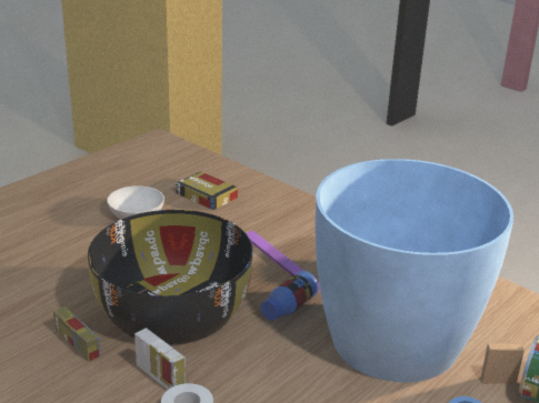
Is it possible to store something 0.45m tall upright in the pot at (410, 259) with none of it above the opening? no
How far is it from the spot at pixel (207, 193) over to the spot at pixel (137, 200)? ~0.12m
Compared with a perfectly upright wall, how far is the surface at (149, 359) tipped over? ~0°
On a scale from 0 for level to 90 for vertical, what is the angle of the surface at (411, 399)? ~0°
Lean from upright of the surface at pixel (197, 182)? ~90°
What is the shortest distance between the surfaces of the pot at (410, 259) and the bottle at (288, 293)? ~0.04m
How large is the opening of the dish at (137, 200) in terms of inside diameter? ~0.09m
